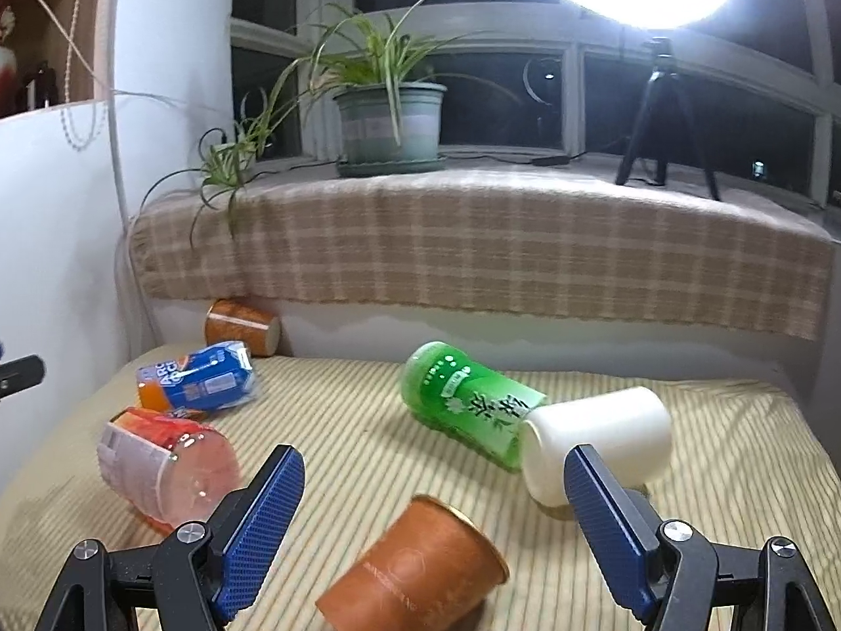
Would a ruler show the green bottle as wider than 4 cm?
yes

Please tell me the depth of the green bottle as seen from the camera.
approx. 30.6 cm

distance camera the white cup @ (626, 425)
approx. 24.0 cm

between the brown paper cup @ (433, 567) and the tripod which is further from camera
the tripod

